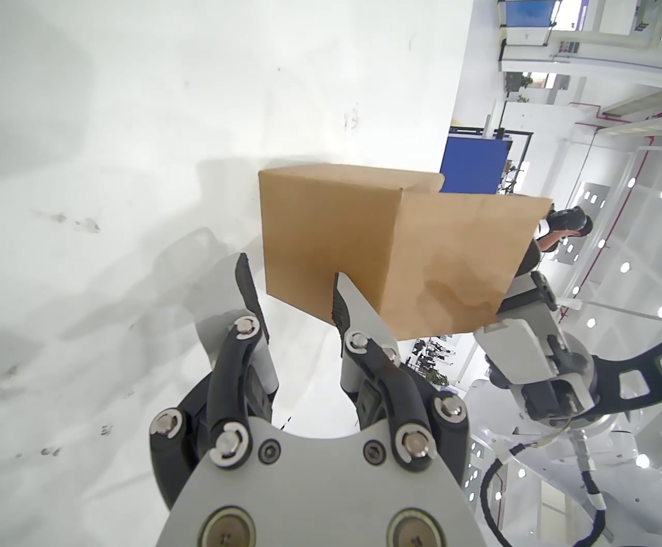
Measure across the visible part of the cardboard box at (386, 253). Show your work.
Real size ~ 14.3 cm
Endpoints: (264, 242), (518, 265)
Size in pixels = sqrt((518 - 264)**2 + (265 - 242)**2) = 255 px
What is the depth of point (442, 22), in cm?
28.7
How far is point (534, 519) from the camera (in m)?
3.942
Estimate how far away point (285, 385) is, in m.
0.235
